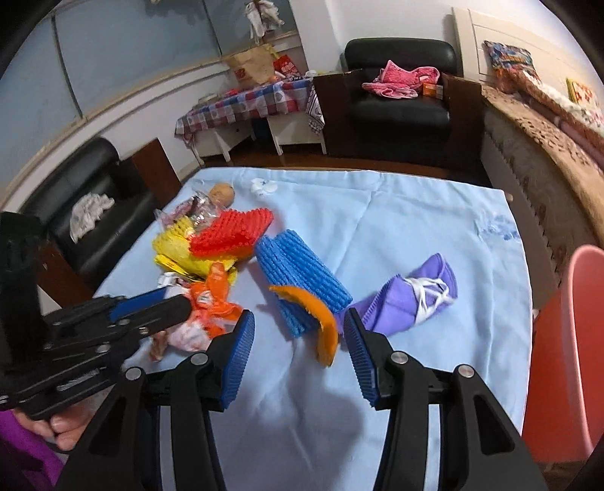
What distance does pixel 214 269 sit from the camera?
0.572 ft

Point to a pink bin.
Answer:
[570, 347]

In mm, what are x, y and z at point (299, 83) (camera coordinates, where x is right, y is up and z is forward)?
(-4, 1004, 1079)

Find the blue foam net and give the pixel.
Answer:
(298,272)

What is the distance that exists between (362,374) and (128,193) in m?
1.419

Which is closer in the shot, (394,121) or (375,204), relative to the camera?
(375,204)

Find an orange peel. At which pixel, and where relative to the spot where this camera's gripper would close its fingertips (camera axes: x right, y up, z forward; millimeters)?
[321,321], offset (12, -5, 15)

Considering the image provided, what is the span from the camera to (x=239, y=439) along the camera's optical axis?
4.76 inches

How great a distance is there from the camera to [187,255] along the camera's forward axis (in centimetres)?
20.5

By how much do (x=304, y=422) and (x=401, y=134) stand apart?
51.29 inches

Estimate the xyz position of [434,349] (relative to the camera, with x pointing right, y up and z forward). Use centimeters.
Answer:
(9.4, -6.5, 13.4)

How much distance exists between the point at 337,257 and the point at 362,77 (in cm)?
152.8

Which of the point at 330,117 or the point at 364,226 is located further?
the point at 330,117

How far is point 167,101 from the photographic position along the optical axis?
1417 mm

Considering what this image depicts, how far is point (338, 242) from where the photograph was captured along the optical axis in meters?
0.222

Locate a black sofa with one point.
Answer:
[91, 204]

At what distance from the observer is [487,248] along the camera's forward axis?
16.7 centimetres

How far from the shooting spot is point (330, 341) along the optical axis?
0.463 feet

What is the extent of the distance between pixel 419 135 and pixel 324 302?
1218mm

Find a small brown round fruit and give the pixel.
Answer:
[222, 193]

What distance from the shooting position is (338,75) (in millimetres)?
940

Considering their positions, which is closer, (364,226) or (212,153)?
(364,226)
